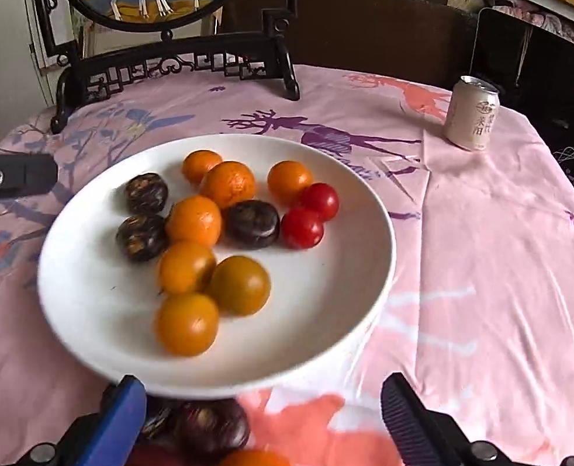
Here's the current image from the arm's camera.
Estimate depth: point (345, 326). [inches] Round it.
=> 8 inches.
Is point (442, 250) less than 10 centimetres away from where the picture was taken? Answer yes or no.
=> No.
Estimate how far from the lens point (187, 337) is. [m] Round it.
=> 0.18 metres.
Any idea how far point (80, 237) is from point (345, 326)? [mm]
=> 211 millimetres.
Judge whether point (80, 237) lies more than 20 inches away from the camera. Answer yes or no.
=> No.
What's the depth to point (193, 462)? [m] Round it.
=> 0.15 metres.
